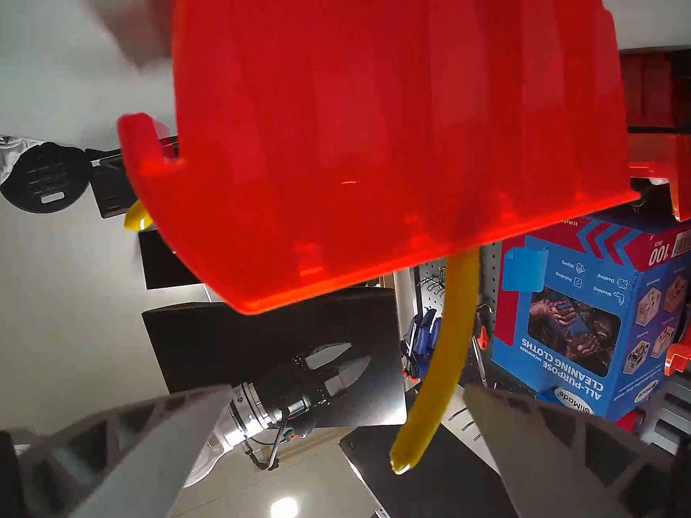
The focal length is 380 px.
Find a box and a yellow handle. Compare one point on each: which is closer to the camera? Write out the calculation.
Box: at (588, 339), depth ≈ 39.3 cm
Yellow handle: at (415, 432), depth ≈ 10.7 cm
Depths: 10.7 < 39.3
Answer: yellow handle
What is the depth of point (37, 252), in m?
2.204
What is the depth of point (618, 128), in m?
0.113
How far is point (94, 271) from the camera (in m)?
2.412
